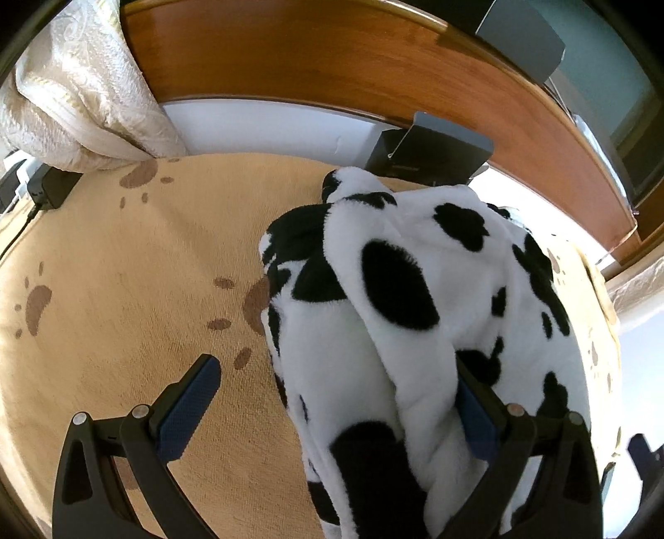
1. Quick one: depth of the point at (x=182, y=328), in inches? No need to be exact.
It's about 5 in away.
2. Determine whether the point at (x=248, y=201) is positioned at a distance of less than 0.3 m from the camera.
Yes.
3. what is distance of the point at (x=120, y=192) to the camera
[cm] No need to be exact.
Somewhere near 15 cm.
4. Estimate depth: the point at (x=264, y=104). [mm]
The depth is 163 mm.
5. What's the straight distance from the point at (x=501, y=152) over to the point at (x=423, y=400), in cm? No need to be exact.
Roughly 24 cm in a straight line.
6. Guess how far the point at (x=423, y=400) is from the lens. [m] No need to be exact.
Its depth is about 0.09 m.
